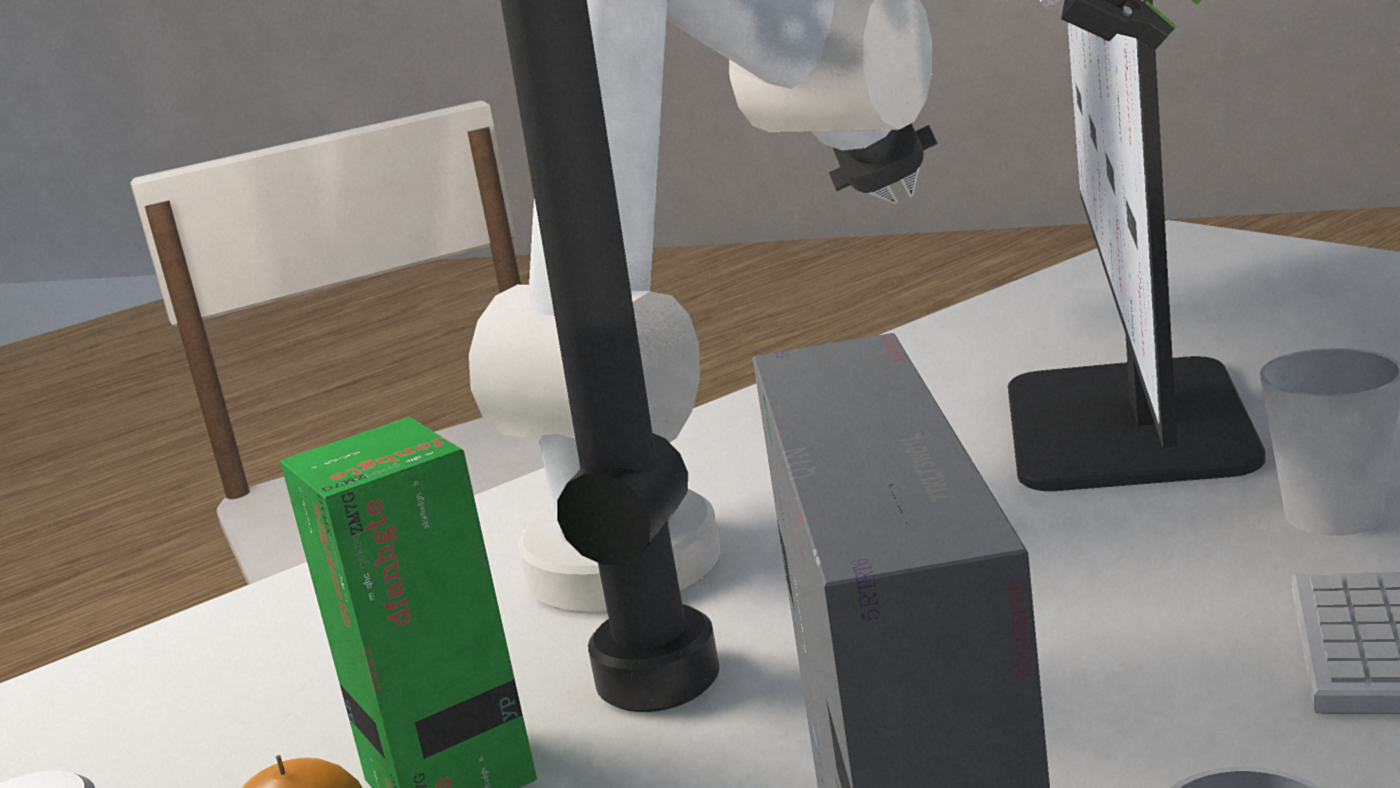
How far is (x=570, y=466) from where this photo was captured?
1038 millimetres

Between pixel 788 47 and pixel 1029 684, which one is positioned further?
pixel 788 47

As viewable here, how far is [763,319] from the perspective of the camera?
12.256ft

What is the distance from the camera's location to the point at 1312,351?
1016 millimetres

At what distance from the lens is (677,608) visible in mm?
922

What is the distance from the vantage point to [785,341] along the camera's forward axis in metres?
3.560

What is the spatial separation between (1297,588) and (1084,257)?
0.744 meters

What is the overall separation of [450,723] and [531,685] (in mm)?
138

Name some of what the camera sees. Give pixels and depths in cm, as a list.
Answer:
- cup (1332, 435): 95.6 cm

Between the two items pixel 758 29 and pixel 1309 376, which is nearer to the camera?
pixel 1309 376

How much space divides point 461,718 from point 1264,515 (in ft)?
1.758

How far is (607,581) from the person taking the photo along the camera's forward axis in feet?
2.989

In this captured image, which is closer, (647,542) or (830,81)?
(647,542)

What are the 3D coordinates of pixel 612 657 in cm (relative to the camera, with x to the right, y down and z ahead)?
(-5.0, 15.2, 91.4)

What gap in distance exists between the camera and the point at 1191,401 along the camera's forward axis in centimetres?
119.5

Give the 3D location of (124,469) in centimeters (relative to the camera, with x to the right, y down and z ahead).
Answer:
(-124.9, 16.4, 344.1)

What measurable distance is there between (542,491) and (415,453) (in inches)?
17.70

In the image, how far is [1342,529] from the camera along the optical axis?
38.78 inches
